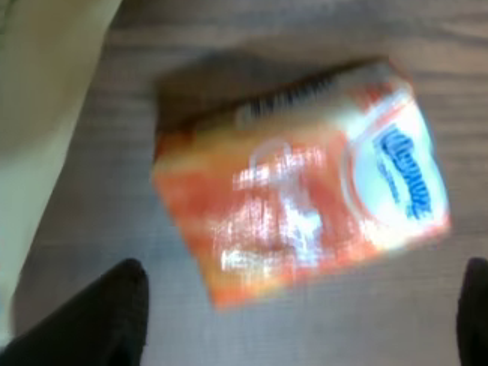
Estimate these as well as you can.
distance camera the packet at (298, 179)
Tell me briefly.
The depth is 5 in.
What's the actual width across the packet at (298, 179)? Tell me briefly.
Approximately 3 in.
